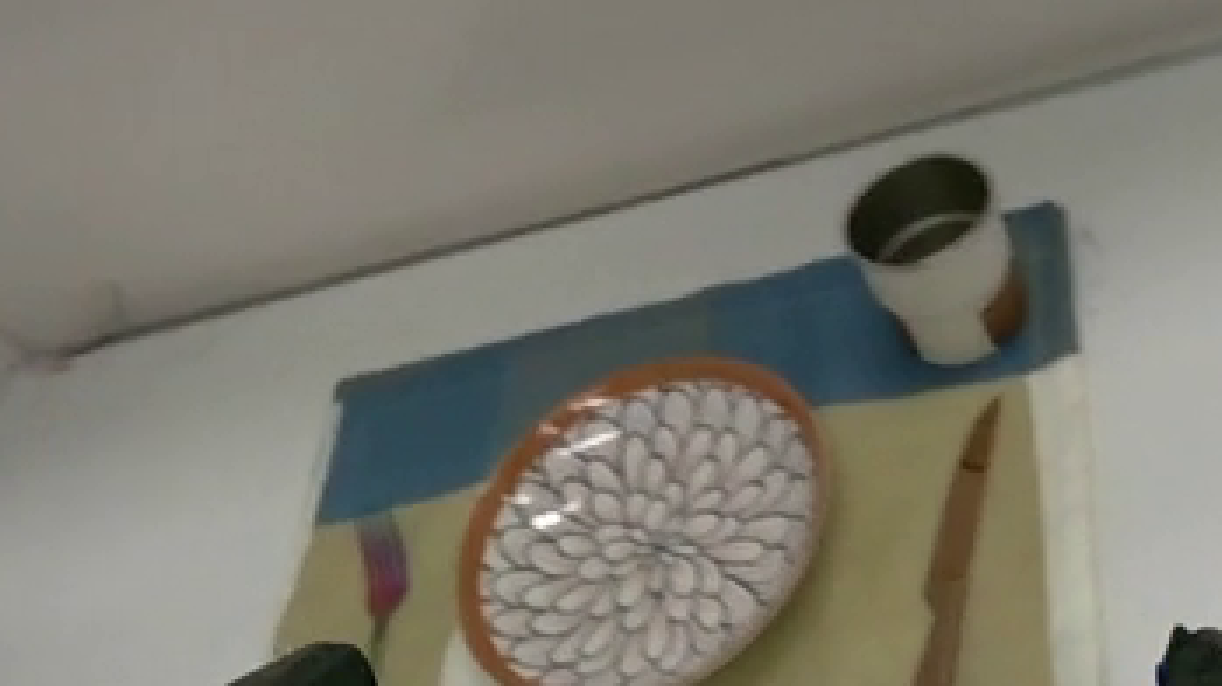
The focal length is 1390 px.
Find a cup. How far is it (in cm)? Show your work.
Location: (926, 232)
Edges: (897, 170), (989, 355)
Apparent span = √((989 - 897)² + (355 - 170)²) = 207 px
Real span ≈ 10.3 cm
Distance from the camera = focal length · real span / apparent span = 1390 · 10.3 / 207 = 69.2 cm
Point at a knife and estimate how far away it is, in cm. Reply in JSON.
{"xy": [964, 495], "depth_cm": 65.8}
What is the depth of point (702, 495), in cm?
71.3
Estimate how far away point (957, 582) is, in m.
0.632
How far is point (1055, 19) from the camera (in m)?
0.788
